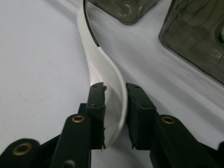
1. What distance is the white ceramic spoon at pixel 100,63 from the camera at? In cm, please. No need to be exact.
Roughly 10 cm from the viewpoint.
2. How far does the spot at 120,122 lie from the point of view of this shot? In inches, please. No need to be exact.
It's about 3 in away.
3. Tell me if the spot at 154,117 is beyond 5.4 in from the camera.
No.
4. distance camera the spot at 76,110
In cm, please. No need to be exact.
Approximately 11 cm.
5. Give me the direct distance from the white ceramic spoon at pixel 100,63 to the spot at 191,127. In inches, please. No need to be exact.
Close to 3 in.
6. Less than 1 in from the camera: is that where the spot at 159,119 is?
No.
